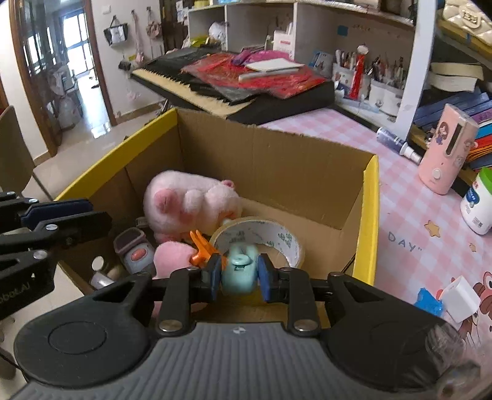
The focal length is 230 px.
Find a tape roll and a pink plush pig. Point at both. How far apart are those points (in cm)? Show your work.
Tape roll: pixel (261, 237), depth ≈ 24.9 cm
Pink plush pig: pixel (187, 203), depth ≈ 21.6 cm
Offset across the image ≈ 8.3 cm
Depth offset = 24.9 - 21.6 = 3.3 cm
Distance = sqrt(offset across the image^2 + depth offset^2) = sqrt(8.3^2 + 3.3^2) = 8.9 cm
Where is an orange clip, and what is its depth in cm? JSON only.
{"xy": [201, 249], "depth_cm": 18.4}
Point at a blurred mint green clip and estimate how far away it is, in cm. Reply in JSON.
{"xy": [238, 272], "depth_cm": 12.3}
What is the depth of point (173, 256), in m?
0.18
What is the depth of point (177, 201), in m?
0.21
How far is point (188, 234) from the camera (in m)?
0.23
